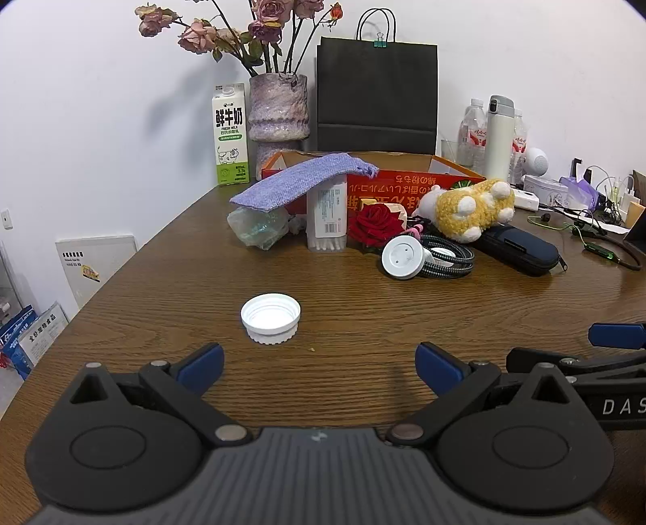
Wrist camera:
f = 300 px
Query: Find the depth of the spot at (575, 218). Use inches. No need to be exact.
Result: 19 in.
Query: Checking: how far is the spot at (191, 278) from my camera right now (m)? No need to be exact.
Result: 0.28 m.
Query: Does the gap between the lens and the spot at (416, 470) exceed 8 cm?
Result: No.
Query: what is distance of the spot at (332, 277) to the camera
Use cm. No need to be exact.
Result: 28 cm.
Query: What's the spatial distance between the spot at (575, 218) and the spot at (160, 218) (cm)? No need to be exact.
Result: 109 cm.
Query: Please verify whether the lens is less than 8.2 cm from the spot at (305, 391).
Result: No.
